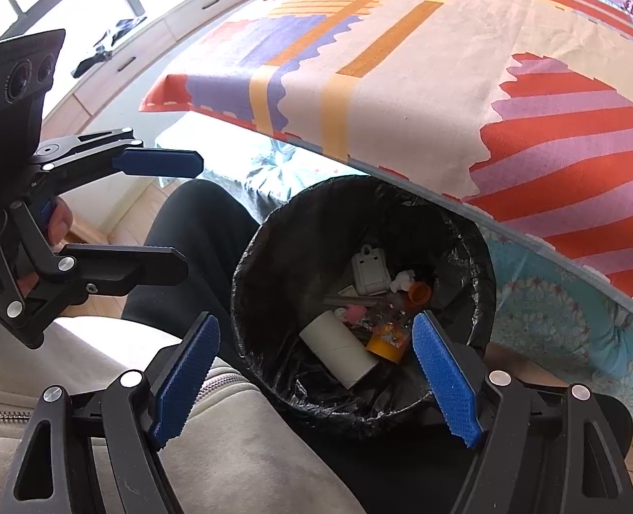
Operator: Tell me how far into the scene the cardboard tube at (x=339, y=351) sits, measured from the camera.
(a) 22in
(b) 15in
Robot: b
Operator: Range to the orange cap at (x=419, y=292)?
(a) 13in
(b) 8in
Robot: a
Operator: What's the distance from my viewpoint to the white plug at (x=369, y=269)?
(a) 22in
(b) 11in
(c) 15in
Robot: c
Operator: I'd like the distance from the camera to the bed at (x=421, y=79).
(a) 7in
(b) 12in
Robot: a
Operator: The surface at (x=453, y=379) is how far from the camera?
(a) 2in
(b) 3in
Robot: b
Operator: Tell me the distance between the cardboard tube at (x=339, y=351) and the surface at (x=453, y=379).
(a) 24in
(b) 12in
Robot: b
